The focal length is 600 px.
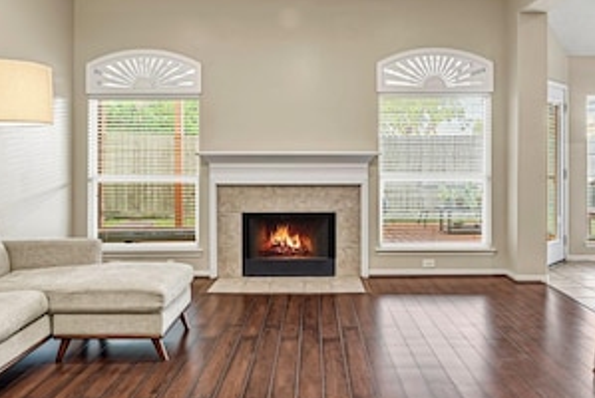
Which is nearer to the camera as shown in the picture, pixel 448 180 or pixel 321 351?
pixel 321 351

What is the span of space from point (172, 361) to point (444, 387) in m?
1.65

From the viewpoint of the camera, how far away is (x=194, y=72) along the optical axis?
621 centimetres

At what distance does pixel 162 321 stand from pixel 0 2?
9.54 feet

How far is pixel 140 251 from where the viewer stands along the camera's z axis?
6.33m

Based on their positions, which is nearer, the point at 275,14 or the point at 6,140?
the point at 6,140

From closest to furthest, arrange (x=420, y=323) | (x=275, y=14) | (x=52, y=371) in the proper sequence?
(x=52, y=371), (x=420, y=323), (x=275, y=14)

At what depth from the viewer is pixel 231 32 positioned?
6.19 meters

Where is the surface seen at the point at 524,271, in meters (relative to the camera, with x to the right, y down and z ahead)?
(2.23, 0.70, 6.22)

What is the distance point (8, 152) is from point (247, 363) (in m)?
2.70

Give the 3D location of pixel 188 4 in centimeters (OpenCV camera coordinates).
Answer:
(-116, -205, 616)

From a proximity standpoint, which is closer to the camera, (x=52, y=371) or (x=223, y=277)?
(x=52, y=371)

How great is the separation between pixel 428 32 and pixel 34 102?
4.48 metres

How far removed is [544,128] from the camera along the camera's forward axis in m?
6.12

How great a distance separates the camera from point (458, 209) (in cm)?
651

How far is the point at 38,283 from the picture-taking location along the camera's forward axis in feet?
12.5

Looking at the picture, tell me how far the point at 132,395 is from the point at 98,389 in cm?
22

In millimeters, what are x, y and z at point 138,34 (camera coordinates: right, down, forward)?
(-1687, -1738, 6171)

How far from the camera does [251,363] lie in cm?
386

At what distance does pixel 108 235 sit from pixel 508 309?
396 cm

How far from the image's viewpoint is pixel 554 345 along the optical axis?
4283 mm

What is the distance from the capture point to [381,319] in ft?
16.0

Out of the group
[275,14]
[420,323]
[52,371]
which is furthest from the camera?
[275,14]
